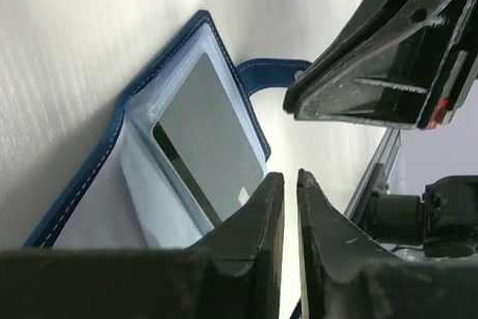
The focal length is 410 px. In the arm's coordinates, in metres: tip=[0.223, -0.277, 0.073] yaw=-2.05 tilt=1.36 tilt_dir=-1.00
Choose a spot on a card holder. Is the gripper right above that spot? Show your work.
Card holder: at (181, 156)
Going straight down, the gripper lands at: (170, 181)
Error right in the image ≈ 0.004 m
Error up in the image ≈ 0.011 m
Image right, in the arm's axes = (cos(yaw), sin(yaw)) = (cos(-2.05), sin(-2.05)) = (-0.461, -0.887)
Image up, in the arm's axes = (-sin(yaw), cos(yaw)) = (0.887, -0.461)
Move = error right · image right + error up · image up = 0.004 · (-0.461, -0.887) + 0.011 · (0.887, -0.461) = (0.008, -0.009) m
Target = tip + move = (0.223, -0.277) + (0.008, -0.009) = (0.231, -0.286) m
Length of the move = √(0.008² + (-0.009)²) = 0.012 m
Lined up (within 0.02 m)? 0.012 < 0.02, so yes
